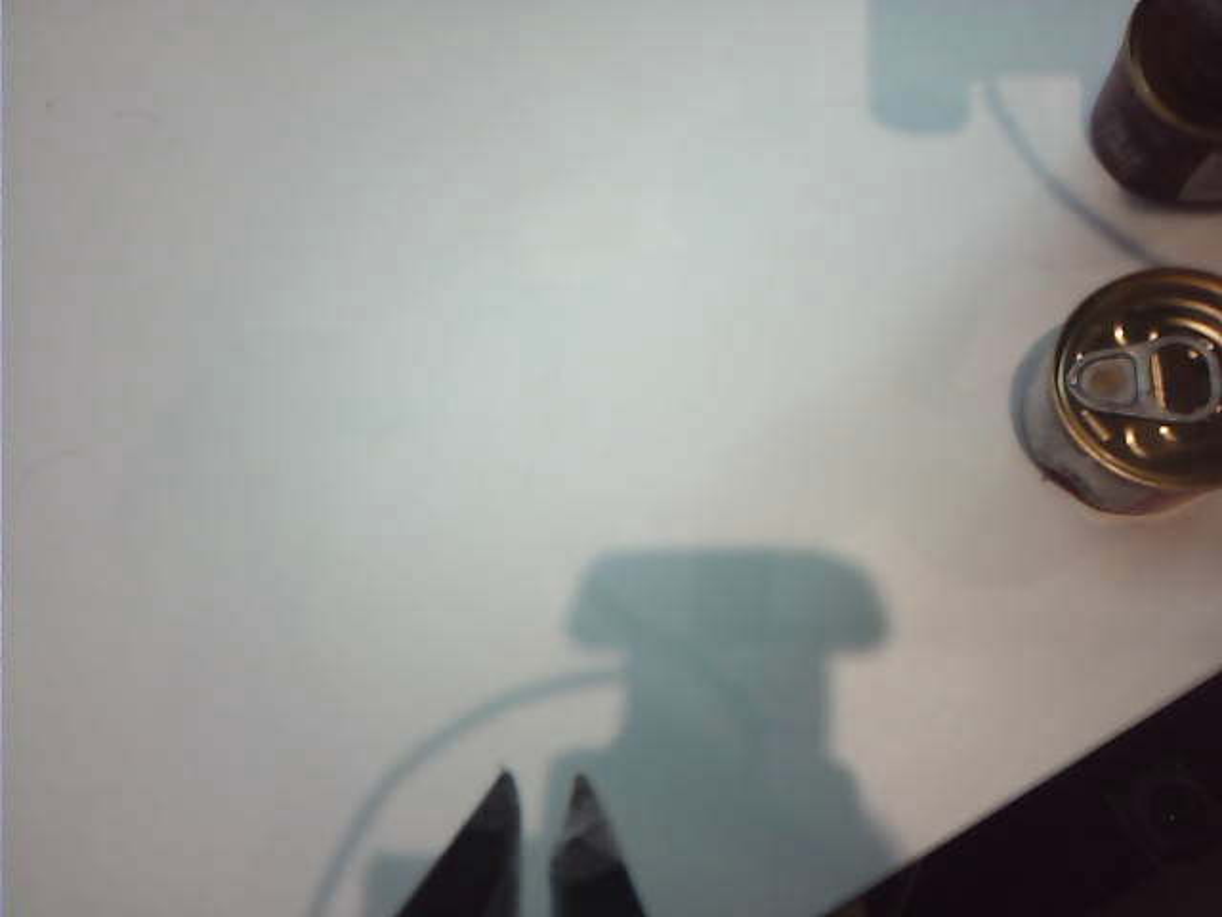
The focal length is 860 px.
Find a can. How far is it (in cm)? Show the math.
Pixel: (1117, 405)
Edges: (1118, 281), (1118, 512)
Apparent span = 512 - 281 = 231 px
Physical span ≈ 5.7 cm
Depth = focal length × physical span / apparent span = 860 × 5.7 / 231 = 21.2 cm
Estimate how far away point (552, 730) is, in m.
0.254
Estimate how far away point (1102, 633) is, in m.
0.226
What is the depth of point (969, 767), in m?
0.226
